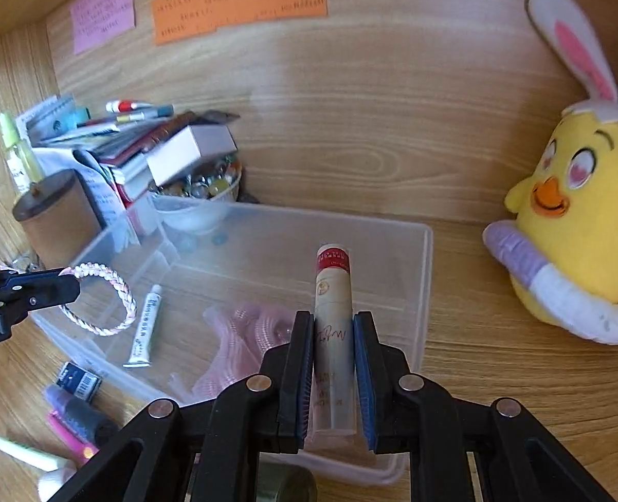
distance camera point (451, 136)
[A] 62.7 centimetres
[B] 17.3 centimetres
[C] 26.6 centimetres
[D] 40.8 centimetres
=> [C] 26.6 centimetres
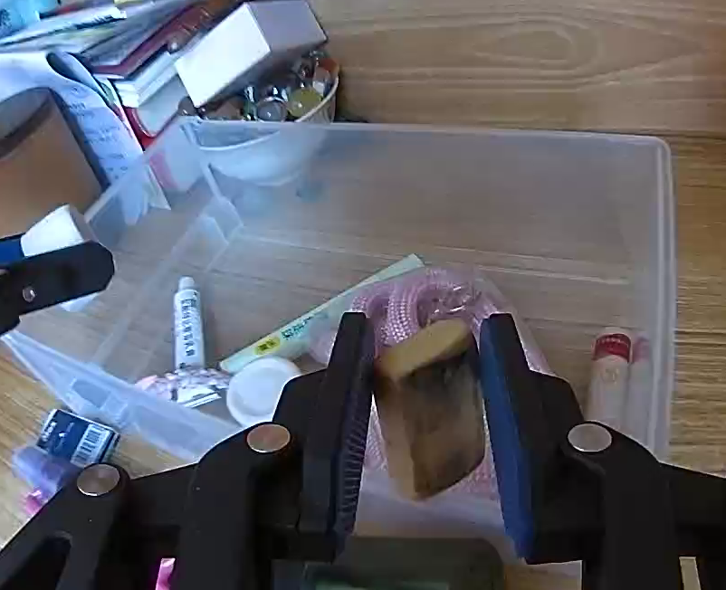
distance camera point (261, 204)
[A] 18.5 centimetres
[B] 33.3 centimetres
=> [B] 33.3 centimetres
